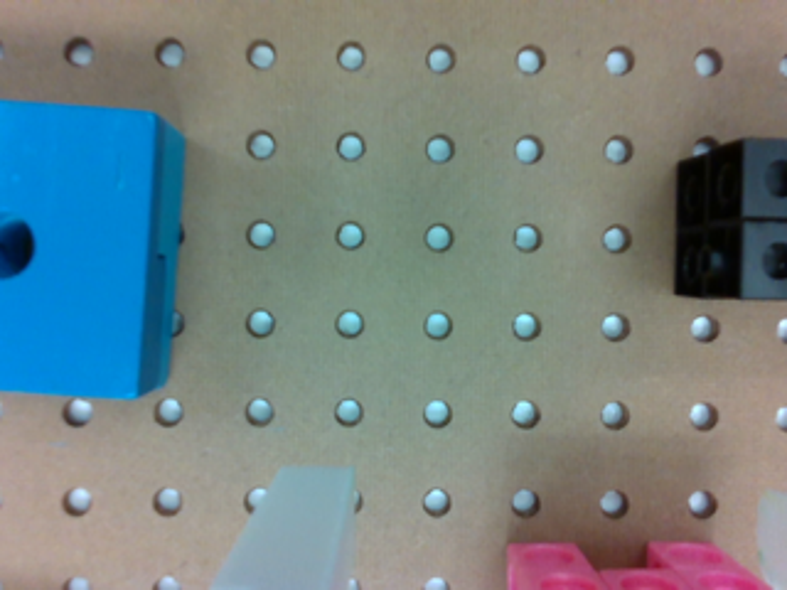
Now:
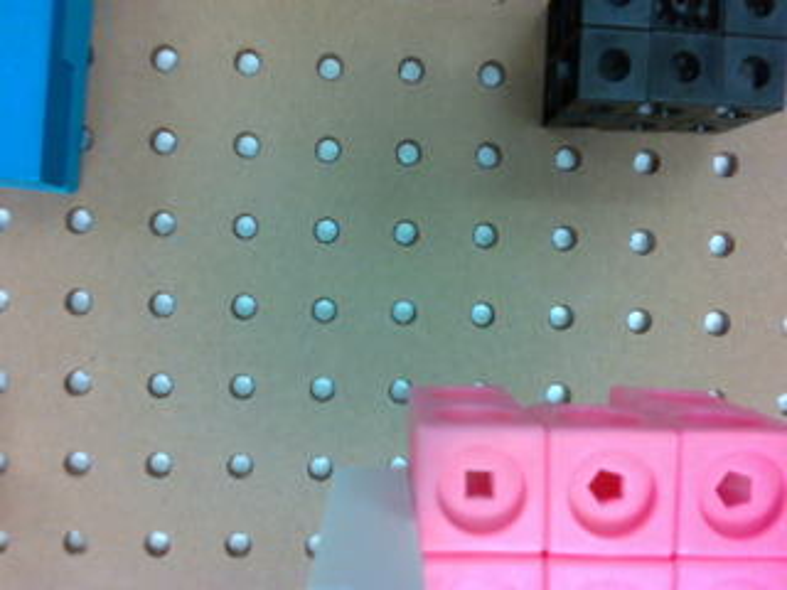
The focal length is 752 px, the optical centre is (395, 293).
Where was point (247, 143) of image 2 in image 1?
[349, 321]
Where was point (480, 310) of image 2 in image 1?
[611, 498]
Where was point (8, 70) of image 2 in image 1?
[101, 275]
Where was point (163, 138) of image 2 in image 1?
[259, 320]
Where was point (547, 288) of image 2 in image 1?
[686, 473]
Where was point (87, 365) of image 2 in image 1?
[177, 570]
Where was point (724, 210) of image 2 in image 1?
out of view
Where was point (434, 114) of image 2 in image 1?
[553, 284]
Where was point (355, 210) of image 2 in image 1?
[469, 391]
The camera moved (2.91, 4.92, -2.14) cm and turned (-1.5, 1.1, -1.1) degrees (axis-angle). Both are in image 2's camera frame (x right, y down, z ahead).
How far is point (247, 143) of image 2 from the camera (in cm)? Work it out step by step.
Same point in image 1: (349, 321)
Lens distortion: small
Without the rotation = (349, 321) rotated by (1.5, -1.1, 1.1) degrees = (334, 300)
Disparity in y = 300 − 143 = 157 px
Pixels from centre = 300 − 293 = 7 px
Depth = (focal length × move down − pixels from centre × move ahead) / disparity = (752 × 4.92 − 7 × (-2.14)) / 157 = (3699.84 − (-14.98)) / 157 = 3714.82 / 157 = 23.7 cm
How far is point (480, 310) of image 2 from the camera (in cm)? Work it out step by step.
Same point in image 1: (611, 498)
Lens distortion: small
Without the rotation = (611, 498) rotated by (1.5, -1.1, 1.1) degrees = (590, 480)
Disparity in y = 480 − 310 = 170 px
Pixels from centre = 480 − 293 = 187 px
Depth = (focal length × move down − pixels from centre × move ahead) / disparity = (752 × 4.92 − 187 × (-2.14)) / 170 = (3699.84 − (-400.18)) / 170 = 4100.02 / 170 = 24.1 cm
